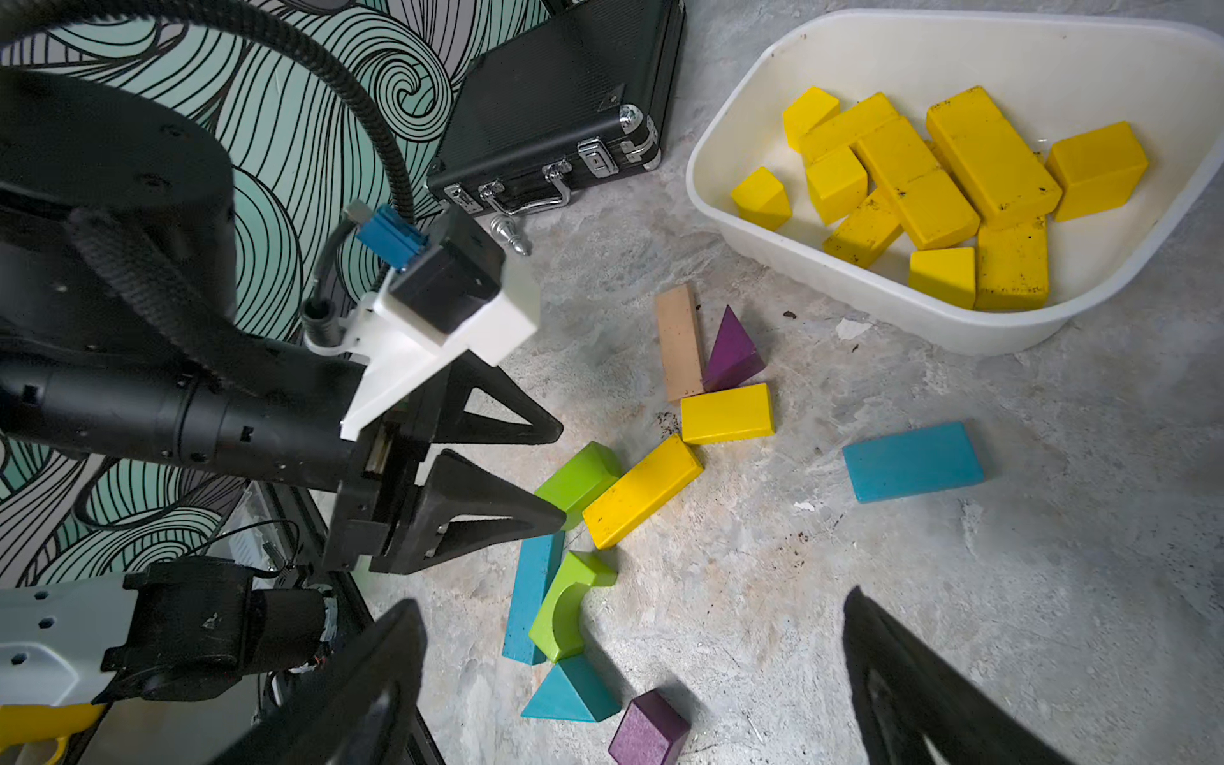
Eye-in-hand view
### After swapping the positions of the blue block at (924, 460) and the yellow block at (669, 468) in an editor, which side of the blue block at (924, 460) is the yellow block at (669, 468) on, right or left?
Right

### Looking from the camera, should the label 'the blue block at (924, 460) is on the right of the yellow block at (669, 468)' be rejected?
No

